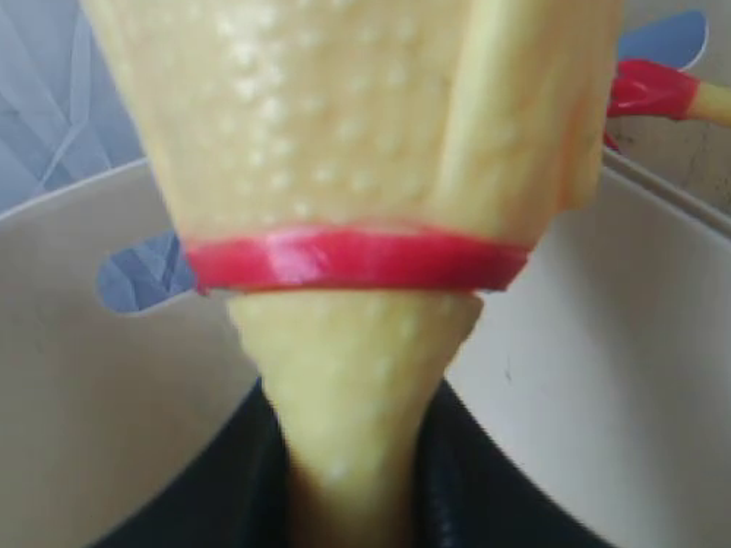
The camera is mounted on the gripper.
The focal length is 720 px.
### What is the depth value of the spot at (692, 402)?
Depth: 17.8 cm.

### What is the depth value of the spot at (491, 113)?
Depth: 8.2 cm.

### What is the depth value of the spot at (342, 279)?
Depth: 8.2 cm.

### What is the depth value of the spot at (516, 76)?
Depth: 8.1 cm.

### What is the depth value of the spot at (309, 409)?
Depth: 8.8 cm.

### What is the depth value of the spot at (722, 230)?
Depth: 15.2 cm.

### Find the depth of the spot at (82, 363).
I'd estimate 22.5 cm.

